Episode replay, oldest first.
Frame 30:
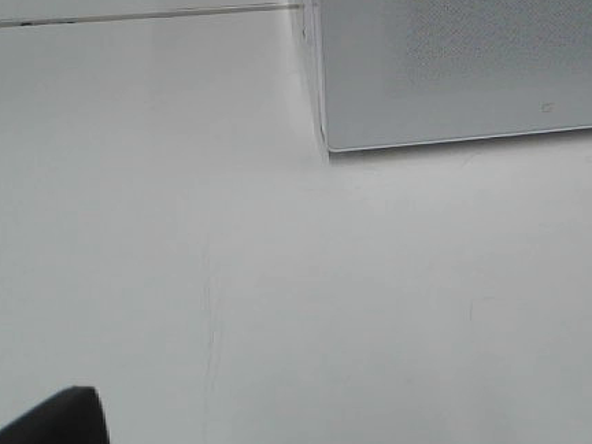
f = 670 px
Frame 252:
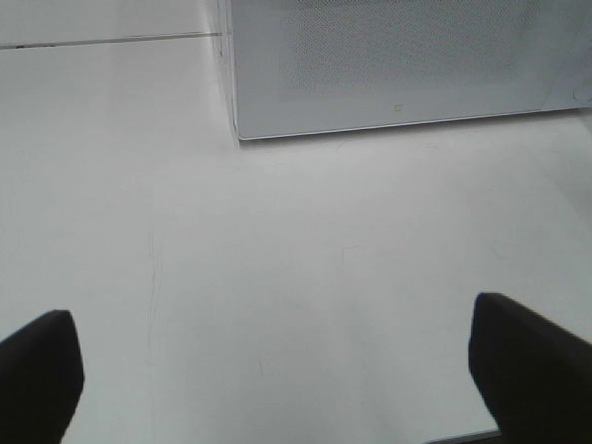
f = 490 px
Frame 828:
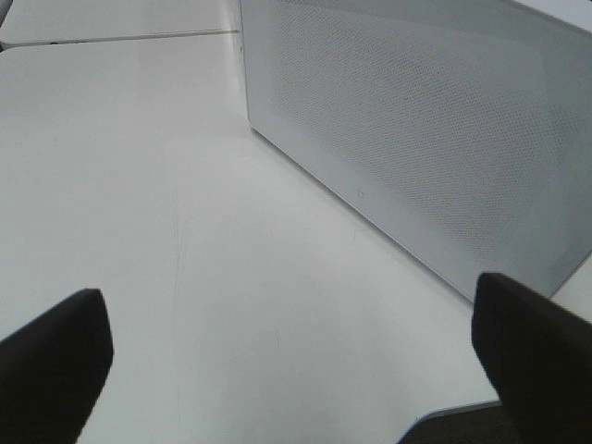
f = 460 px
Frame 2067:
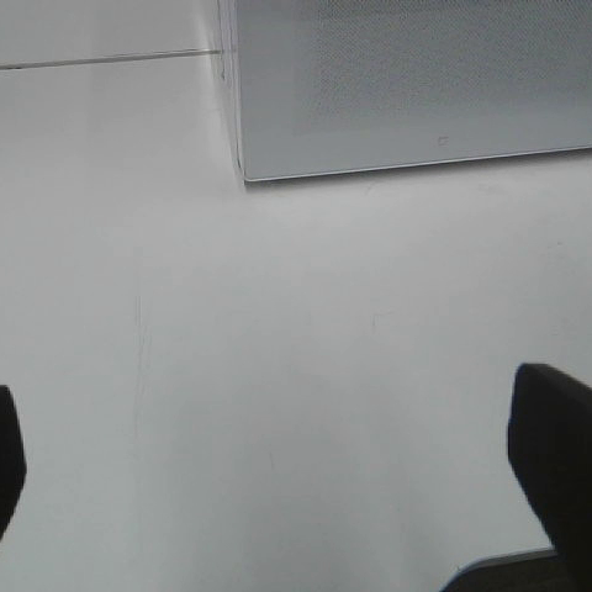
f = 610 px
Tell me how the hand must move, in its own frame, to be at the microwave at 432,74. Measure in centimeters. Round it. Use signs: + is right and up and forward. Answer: +13, +5, +37
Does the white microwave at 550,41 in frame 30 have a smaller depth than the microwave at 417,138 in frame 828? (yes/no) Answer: no
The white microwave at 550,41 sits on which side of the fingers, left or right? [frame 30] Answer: right
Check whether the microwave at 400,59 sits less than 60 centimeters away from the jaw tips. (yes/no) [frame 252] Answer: yes
